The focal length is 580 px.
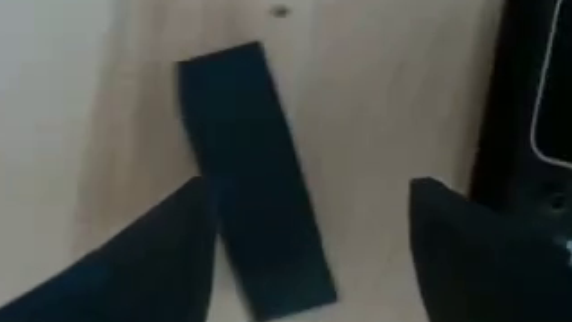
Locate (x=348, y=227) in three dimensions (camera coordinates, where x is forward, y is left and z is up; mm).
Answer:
(146, -15, -16)

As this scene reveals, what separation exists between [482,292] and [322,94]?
0.228ft

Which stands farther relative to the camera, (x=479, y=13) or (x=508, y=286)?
(x=479, y=13)

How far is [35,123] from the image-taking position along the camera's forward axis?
0.127 metres

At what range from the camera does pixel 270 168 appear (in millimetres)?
122

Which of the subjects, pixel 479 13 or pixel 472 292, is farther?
pixel 479 13

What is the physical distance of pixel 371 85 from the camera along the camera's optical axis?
0.142m

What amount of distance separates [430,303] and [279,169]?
0.132 feet

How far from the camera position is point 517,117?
0.144m

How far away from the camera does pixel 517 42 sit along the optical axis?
5.70 inches

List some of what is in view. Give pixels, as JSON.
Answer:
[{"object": "flat black band", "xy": [256, 205]}]

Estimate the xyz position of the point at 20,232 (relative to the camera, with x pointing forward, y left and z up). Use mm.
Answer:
(130, 60, -16)

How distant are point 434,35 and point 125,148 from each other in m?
0.079

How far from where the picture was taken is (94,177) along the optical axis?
0.431 feet

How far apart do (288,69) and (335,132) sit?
0.019m

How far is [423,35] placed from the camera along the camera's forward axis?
0.143 meters

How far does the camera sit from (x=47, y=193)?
5.11 inches
